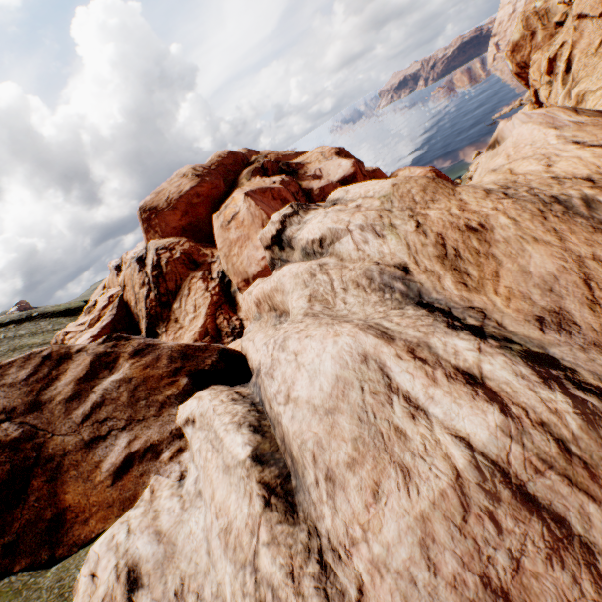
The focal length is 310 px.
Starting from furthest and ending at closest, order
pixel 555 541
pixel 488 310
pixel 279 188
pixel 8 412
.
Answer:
1. pixel 279 188
2. pixel 8 412
3. pixel 488 310
4. pixel 555 541

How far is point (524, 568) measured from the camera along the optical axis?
1.73 meters

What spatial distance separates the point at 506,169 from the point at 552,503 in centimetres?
408

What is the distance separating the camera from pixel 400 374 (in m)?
2.46

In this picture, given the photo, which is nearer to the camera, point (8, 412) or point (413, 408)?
point (413, 408)

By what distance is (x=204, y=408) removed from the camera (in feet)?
12.9

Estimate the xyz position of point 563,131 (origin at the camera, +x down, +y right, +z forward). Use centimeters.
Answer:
(-226, 348, 424)

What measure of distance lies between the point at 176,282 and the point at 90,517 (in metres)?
36.1

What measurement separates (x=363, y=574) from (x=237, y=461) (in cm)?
133

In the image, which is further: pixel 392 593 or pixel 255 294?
pixel 255 294

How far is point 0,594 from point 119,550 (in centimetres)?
128

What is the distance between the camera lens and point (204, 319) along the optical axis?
34.7 metres

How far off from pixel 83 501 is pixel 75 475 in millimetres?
375

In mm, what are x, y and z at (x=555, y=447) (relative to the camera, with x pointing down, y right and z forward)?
(904, 1574, 1948)

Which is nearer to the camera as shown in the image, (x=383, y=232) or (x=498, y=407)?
(x=498, y=407)

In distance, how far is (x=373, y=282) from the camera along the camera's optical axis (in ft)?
11.7

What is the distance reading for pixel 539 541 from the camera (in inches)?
69.4

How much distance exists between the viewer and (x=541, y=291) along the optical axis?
8.99 feet

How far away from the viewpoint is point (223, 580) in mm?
2405

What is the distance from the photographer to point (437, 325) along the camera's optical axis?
280 cm

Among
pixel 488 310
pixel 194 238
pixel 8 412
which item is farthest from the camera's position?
pixel 194 238

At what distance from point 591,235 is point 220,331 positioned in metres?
34.2

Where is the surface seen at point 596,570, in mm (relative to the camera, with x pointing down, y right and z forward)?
(1441, 1584, 1677)
